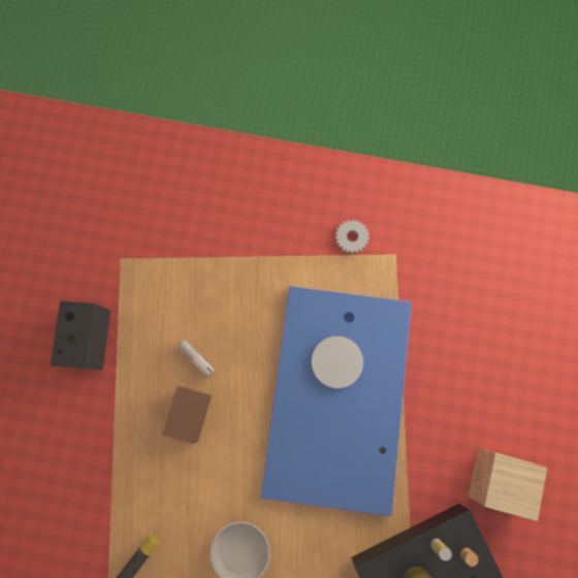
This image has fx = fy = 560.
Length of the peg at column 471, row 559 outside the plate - 1.5 centimeters
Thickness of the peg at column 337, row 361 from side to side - 5.2 centimeters
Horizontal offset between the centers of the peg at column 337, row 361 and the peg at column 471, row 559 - 21.1 centimeters
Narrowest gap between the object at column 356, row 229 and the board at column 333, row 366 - 4.5 centimeters
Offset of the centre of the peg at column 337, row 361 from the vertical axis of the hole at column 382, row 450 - 9.7 centimeters
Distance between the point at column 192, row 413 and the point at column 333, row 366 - 14.6 centimeters
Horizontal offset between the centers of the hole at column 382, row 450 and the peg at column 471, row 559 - 11.5 centimeters
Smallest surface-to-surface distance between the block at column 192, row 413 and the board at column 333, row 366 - 6.4 centimeters
